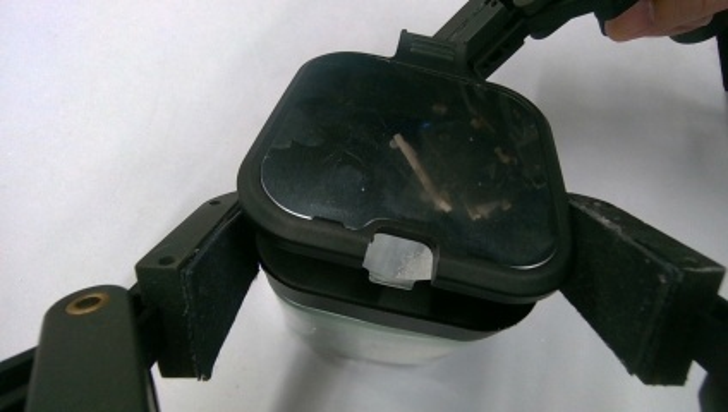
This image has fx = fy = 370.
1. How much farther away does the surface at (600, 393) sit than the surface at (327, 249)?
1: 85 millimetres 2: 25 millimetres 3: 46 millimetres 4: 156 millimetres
1
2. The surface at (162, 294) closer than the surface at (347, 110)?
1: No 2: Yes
2
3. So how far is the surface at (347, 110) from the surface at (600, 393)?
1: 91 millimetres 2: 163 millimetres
2
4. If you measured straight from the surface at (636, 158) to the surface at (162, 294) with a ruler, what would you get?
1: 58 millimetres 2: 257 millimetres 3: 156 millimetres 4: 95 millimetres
2
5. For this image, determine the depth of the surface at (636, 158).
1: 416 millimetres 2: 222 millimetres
2
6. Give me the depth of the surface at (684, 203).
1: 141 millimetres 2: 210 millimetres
2
